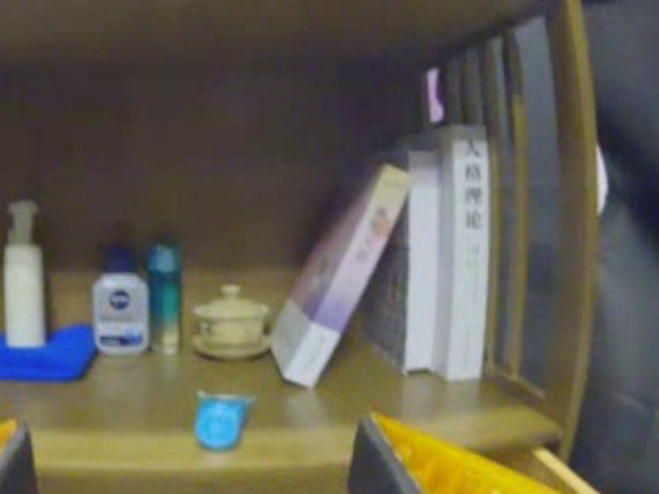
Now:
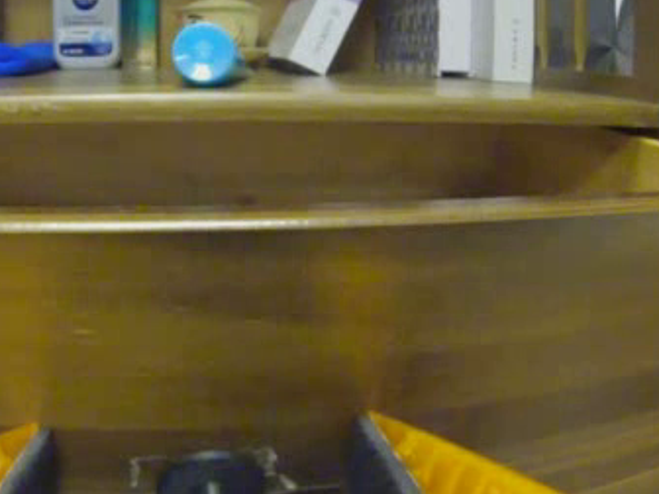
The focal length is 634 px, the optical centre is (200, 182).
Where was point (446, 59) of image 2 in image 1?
[412, 361]
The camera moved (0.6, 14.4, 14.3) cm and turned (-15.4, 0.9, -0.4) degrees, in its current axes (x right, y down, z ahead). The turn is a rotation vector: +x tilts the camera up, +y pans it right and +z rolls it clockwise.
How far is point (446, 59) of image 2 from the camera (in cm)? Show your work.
In image 1: (412, 361)
Lens distortion: too large to triangulate
Depth by eye ~ 43.4 cm
